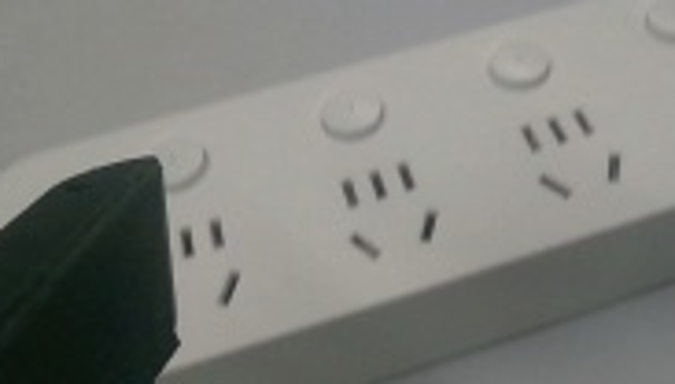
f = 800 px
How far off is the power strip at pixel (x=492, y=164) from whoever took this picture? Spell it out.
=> Seven inches.
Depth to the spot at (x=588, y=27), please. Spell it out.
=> Eight inches.
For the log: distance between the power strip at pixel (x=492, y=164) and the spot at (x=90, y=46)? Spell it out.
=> Six inches.
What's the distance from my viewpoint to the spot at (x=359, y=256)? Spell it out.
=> Six inches.
